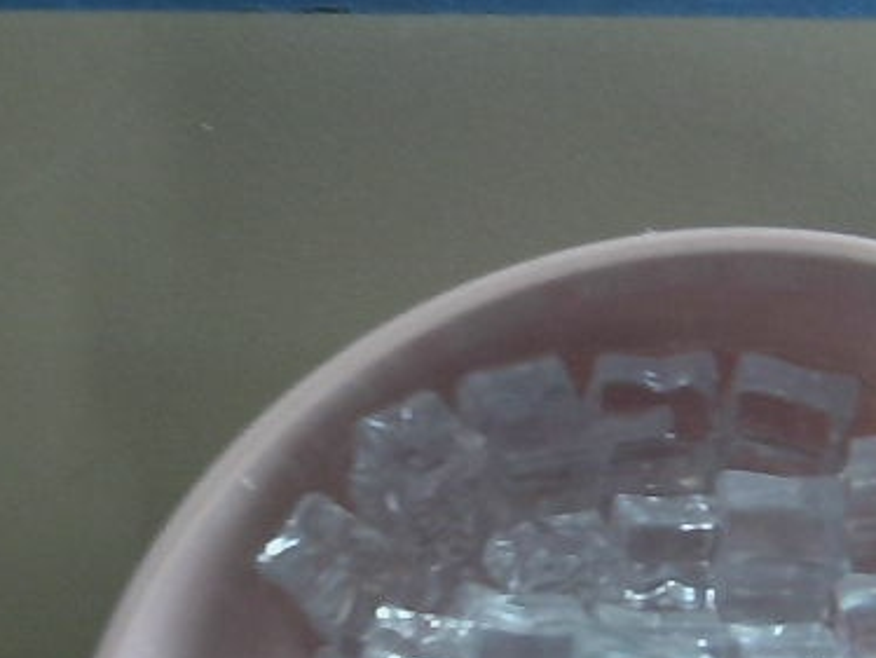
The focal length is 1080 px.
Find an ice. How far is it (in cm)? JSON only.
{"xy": [788, 413], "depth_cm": 20.8}
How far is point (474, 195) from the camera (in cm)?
25.0
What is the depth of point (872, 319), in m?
0.176
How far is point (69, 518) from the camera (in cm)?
25.5
